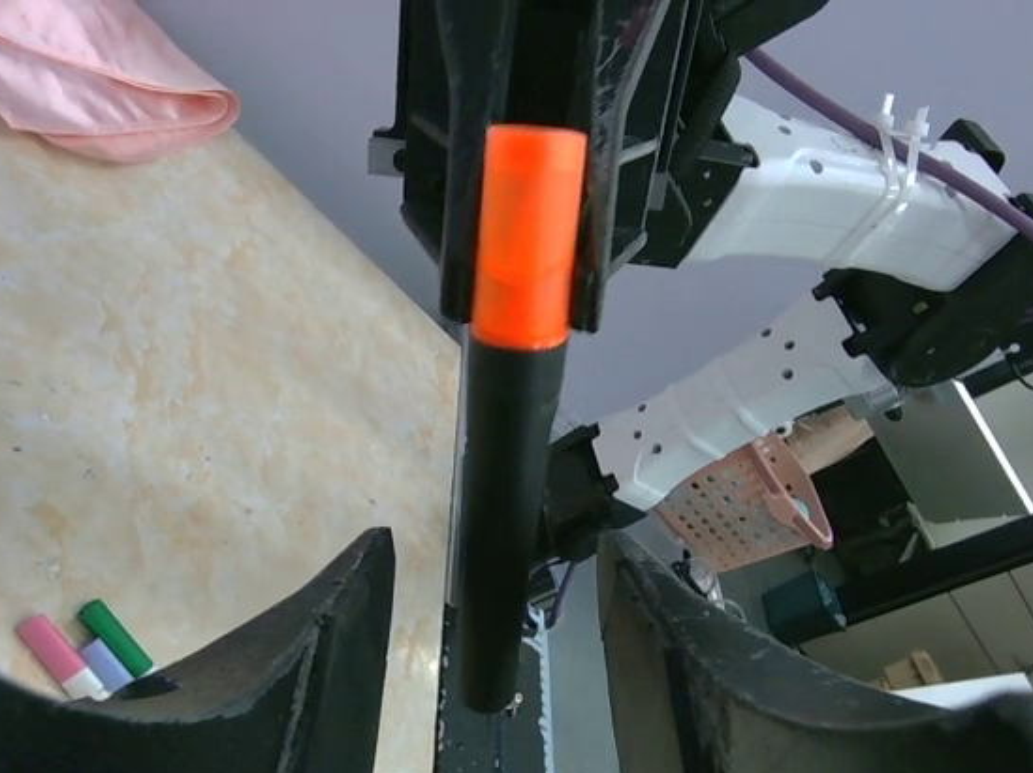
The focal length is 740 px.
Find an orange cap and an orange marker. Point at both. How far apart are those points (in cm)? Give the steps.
Orange cap: at (531, 160), depth ≈ 10.6 cm
Orange marker: at (531, 198), depth ≈ 10.8 cm
Gap in the image plane ≈ 0.5 cm
Depth gap = 10.8 - 10.6 = 0.2 cm
Total distance = √(gap in the image plane² + depth gap²) = √(0.5² + 0.2²) = 0.5 cm
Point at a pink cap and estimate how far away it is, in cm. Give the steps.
Pixel: (38, 631)
Opposite edges: (27, 619), (73, 676)
Size in pixels = √((73 - 27)² + (676 - 619)²) = 73 px
Physical size ≈ 3.2 cm
Depth = focal length × physical size / size in pixels = 740 × 3.2 / 73 = 32.4 cm
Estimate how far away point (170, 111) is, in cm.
56.6
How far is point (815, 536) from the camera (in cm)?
100.8
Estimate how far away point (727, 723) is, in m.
0.062
